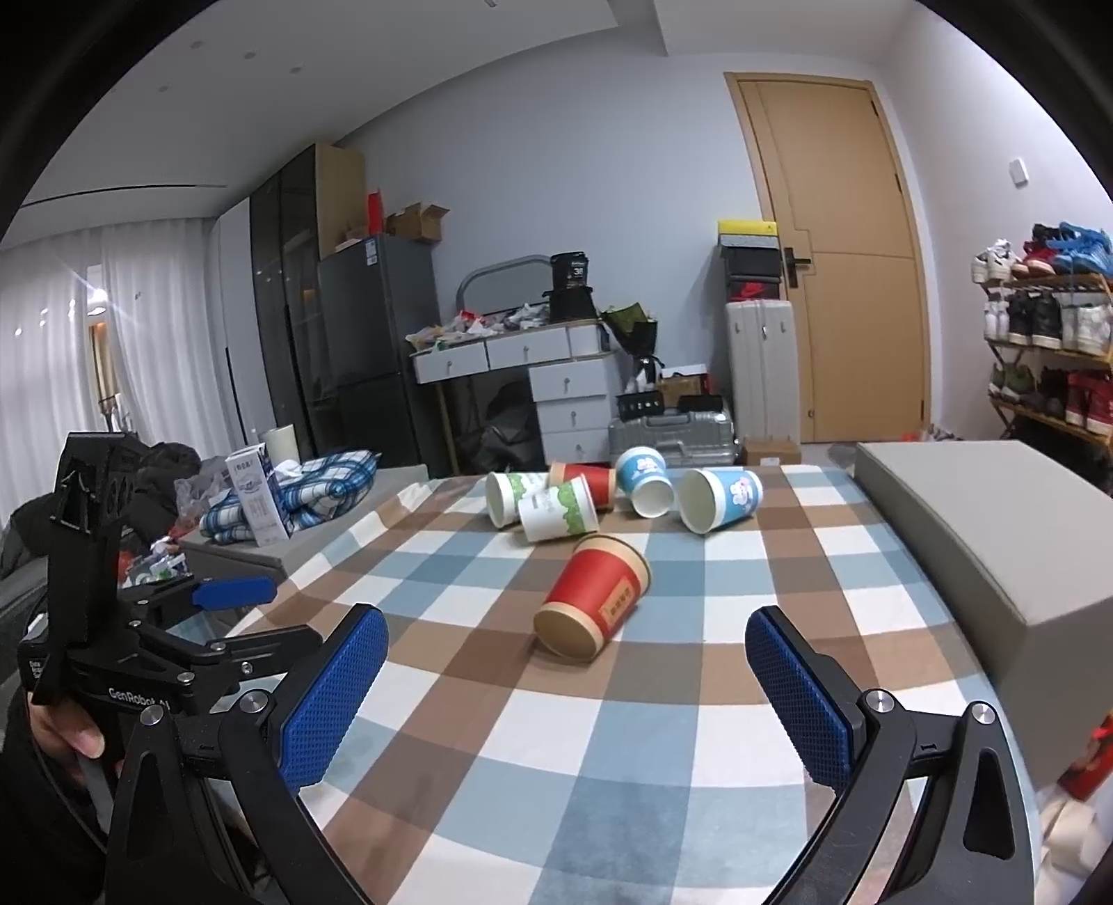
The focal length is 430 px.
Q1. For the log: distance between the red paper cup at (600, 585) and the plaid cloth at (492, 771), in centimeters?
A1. about 14.9 cm

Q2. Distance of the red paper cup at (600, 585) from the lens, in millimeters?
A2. about 301 mm

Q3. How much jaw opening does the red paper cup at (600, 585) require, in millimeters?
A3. about 57 mm

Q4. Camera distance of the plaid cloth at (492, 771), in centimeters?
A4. about 20.9 cm

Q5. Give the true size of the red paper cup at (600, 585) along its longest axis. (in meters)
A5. about 0.099 m

